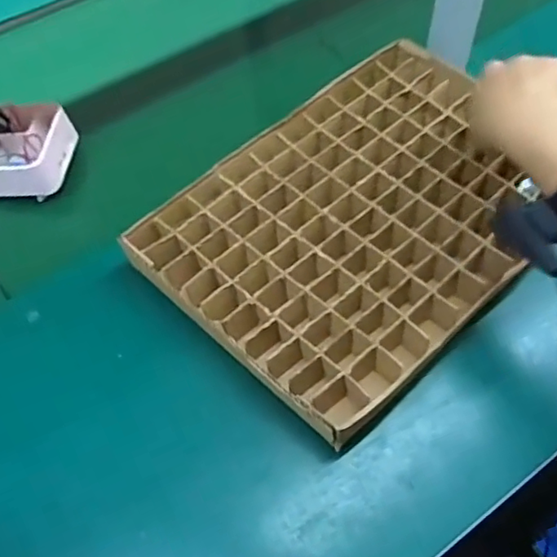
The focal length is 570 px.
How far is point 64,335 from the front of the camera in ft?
1.854

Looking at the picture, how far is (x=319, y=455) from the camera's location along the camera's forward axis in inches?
19.23

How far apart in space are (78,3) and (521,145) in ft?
2.383

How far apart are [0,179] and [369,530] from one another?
20.19 inches

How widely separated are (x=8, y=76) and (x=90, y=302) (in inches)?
18.30

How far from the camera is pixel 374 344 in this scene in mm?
481

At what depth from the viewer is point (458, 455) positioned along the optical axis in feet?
1.535

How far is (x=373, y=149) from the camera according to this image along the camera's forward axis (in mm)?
644

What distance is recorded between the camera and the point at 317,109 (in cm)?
67.0

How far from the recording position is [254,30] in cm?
104.2

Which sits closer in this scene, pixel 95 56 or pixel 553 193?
pixel 553 193

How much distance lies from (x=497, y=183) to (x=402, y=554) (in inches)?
15.14

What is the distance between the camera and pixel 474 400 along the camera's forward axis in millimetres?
496

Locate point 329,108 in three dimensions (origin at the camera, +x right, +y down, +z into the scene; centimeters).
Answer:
(6.0, -17.8, 66.6)

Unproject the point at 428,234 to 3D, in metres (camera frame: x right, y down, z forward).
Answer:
(0.155, -0.039, 0.584)

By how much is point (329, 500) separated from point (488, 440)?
153 mm

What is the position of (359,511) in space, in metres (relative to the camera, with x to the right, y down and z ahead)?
(0.069, 0.196, 0.442)

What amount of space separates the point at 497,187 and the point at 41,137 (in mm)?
475

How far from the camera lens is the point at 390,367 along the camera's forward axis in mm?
496

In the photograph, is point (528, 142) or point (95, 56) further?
point (95, 56)
